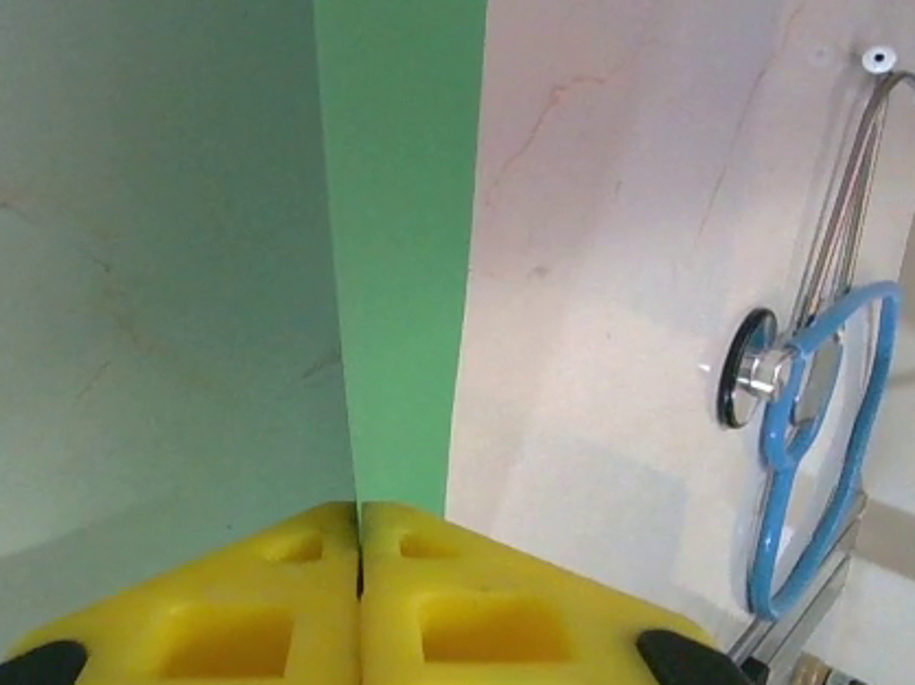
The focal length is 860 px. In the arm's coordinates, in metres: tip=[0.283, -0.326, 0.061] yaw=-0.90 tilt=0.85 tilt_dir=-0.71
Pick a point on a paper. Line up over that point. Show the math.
Paper: pixel (401, 97)
Spot straight below the gripper: (133, 416)
Error right in the picture ~ 0.055 m
Error up in the picture ~ 0.038 m
Picture right, in the arm's axes = (cos(yaw), sin(yaw)) = (cos(-0.90), sin(-0.90)) = (0.622, -0.783)
Picture up, in the arm's axes = (-sin(yaw), cos(yaw)) = (0.783, 0.622)
Move = error right * picture right + error up * picture up = 0.055 * (0.622, -0.783) + 0.038 * (0.783, 0.622) = (0.064, -0.019) m
New position = tip + move = (0.283, -0.326) + (0.064, -0.019) = (0.347, -0.345) m
Distance to move = sqrt(0.064**2 + (-0.019)**2) = 0.067 m
Lined up before the move (within 0.02 m)? 0.067 >= 0.02, so no
